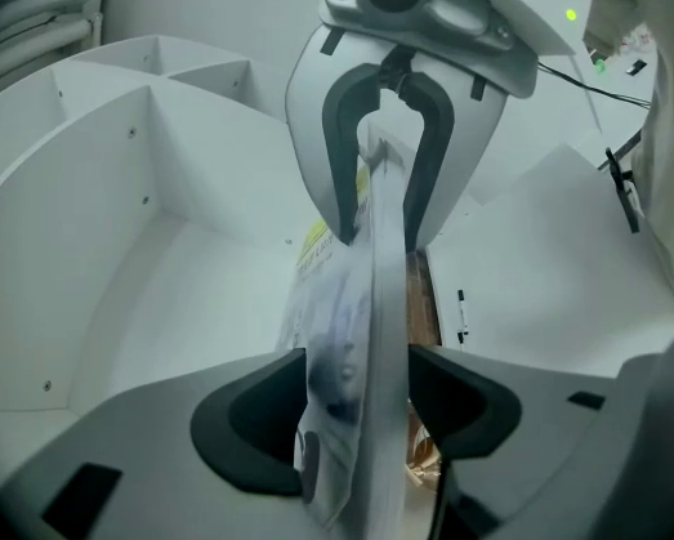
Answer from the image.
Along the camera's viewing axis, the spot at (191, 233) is 12.6 inches out.
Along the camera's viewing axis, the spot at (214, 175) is 9.7 inches out.
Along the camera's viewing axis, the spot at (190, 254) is 12.0 inches out.
